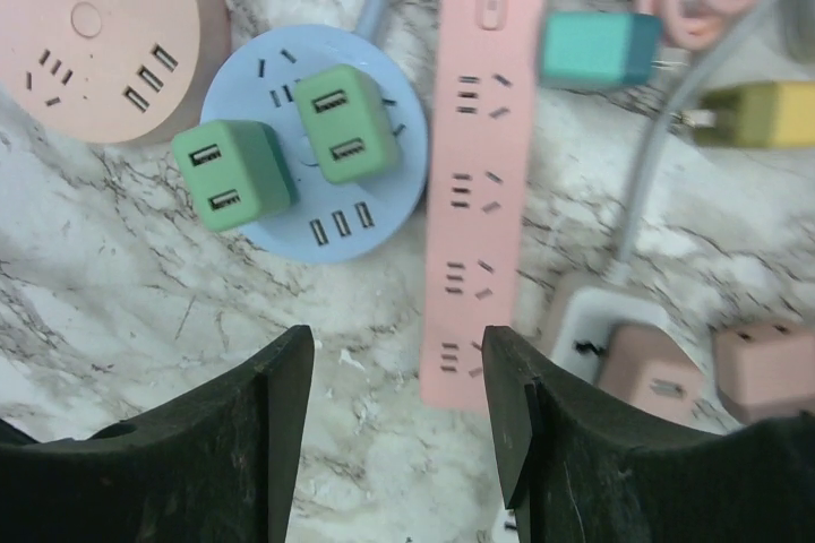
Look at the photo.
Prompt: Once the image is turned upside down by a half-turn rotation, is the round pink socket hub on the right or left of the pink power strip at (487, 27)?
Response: right

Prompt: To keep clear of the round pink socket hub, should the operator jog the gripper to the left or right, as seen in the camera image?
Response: right

